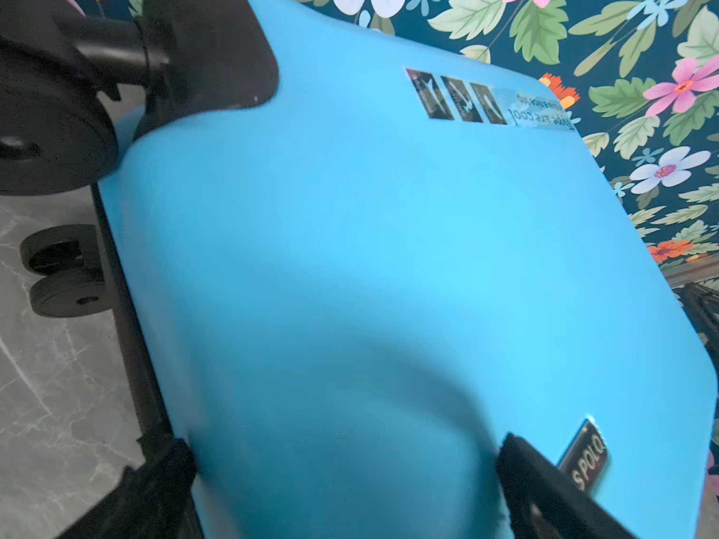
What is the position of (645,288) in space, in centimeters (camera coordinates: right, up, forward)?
(19.3, -1.2, 21.9)

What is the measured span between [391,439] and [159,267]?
0.079 meters

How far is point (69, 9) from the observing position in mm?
99

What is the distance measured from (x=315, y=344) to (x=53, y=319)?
26.0 centimetres

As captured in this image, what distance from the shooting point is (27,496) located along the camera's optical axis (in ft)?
0.636

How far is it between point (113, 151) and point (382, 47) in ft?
0.419

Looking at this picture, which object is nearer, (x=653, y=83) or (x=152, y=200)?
(x=152, y=200)

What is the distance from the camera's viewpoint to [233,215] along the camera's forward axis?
0.301 feet

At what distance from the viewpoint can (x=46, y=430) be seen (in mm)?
209

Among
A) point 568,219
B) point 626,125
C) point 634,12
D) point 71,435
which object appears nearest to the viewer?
point 568,219

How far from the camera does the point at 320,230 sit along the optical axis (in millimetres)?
102

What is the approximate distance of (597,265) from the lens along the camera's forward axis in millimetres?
191

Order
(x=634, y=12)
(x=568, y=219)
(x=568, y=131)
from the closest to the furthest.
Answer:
(x=568, y=219)
(x=568, y=131)
(x=634, y=12)

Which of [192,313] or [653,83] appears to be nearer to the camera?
[192,313]

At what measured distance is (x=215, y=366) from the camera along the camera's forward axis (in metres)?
0.080

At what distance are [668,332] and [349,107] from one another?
0.802 ft

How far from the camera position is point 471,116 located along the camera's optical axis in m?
0.176

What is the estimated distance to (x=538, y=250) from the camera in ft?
0.529

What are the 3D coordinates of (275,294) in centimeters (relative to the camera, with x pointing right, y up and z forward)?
(-2.4, -0.7, 8.9)

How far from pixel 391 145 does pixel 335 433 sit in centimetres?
10.4

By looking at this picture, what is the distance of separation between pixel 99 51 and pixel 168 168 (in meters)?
0.046

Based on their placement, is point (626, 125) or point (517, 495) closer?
point (517, 495)

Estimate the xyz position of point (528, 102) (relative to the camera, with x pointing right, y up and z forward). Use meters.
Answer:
(0.119, 0.110, 0.230)
